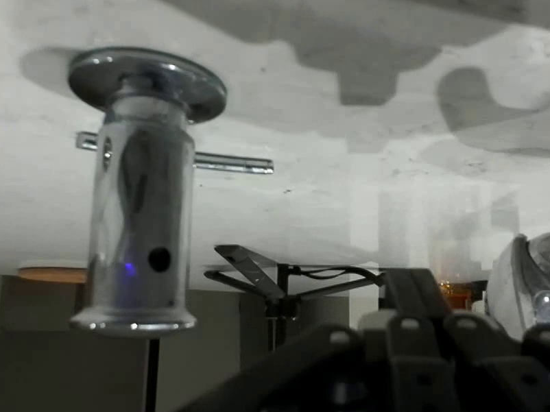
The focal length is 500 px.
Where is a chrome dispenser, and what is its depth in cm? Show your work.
Location: (145, 212)
Endpoints: (147, 49), (147, 335)
Span in the image = 335 − 49 = 286 px
Real span ≈ 8.3 cm
Distance from the camera = focal length × real span / span in the image = 500 × 8.3 / 286 = 14.5 cm
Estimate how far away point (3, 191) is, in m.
0.317
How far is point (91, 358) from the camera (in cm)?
453.7
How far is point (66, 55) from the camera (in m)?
0.150
